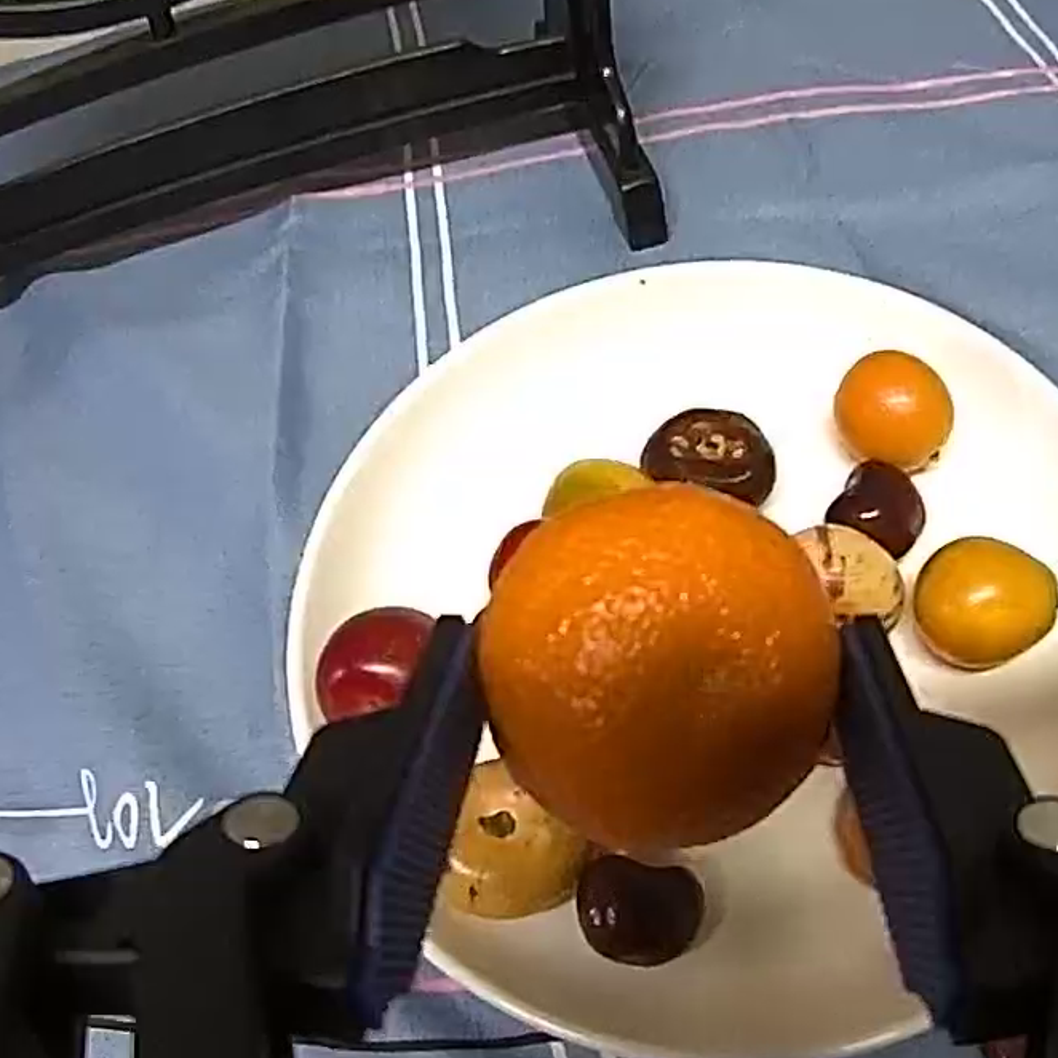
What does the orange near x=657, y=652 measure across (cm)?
4.1 cm
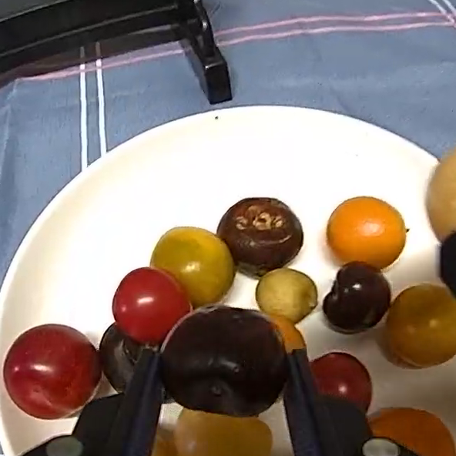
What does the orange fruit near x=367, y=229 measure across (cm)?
3.8 cm
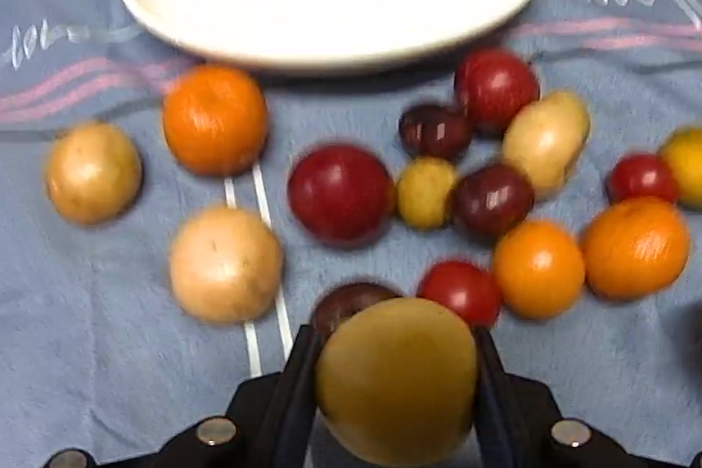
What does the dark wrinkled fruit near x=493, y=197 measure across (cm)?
3.1 cm
